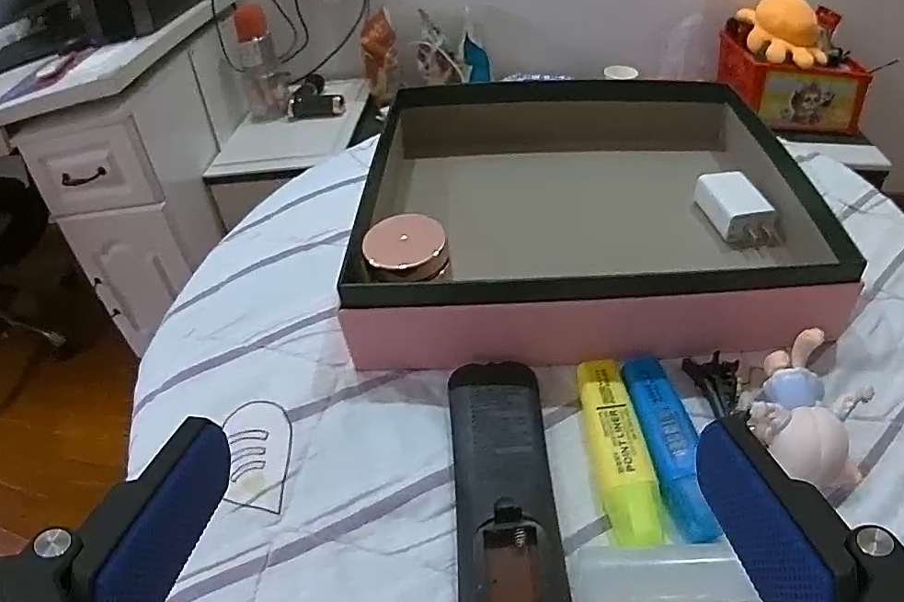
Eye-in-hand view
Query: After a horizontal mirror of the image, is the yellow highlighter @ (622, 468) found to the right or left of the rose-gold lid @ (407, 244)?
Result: left
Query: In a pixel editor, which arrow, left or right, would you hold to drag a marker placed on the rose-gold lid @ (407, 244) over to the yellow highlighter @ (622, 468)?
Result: right
